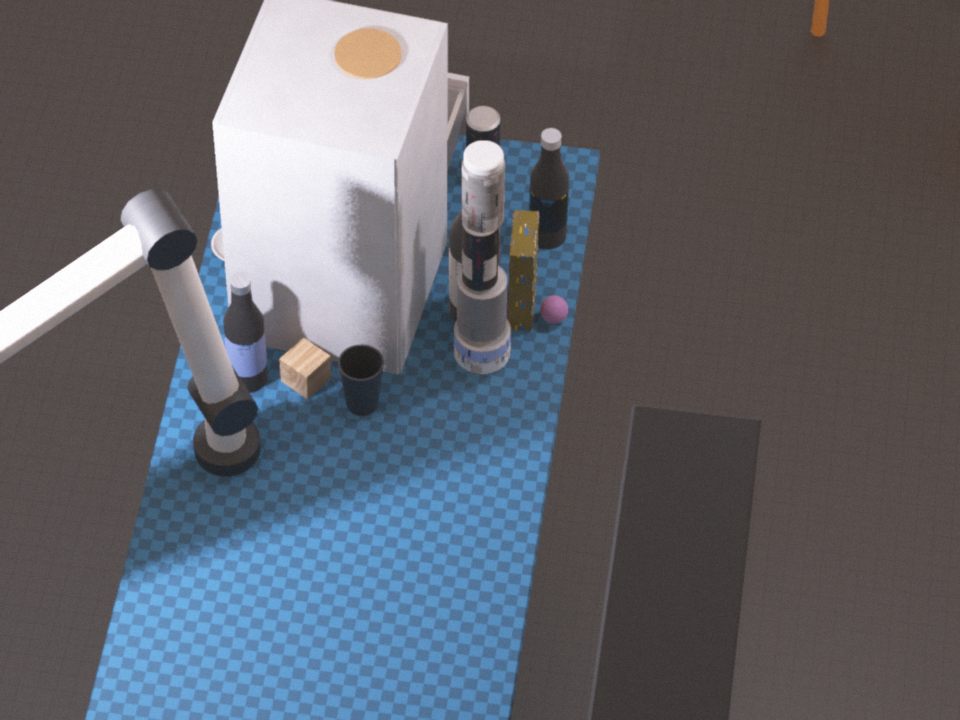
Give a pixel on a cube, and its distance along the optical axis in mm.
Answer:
[305,368], 4771 mm

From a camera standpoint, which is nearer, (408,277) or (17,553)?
(408,277)

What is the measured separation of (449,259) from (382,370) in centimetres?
21.2

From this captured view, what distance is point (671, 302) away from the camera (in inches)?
231.75

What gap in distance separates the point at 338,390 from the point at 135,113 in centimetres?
151.8

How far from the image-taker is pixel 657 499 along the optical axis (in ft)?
12.693

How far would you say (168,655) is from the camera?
4519 millimetres

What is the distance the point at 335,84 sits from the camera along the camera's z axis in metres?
4.540

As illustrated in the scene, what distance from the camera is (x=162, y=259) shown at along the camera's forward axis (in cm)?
427.4

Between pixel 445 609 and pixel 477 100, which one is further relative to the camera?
pixel 477 100

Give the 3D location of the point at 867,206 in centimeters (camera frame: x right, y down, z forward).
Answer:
(73.1, -29.0, 603.5)

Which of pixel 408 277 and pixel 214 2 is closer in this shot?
pixel 408 277

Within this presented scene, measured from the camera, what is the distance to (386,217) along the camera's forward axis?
455.2 cm

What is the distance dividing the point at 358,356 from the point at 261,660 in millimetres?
508

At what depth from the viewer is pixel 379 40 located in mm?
4588

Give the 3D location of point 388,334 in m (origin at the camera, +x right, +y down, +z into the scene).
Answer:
(-0.136, -0.038, 4.762)

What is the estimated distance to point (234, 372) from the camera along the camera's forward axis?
4642mm

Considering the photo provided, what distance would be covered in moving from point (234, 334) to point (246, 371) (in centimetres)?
8.6
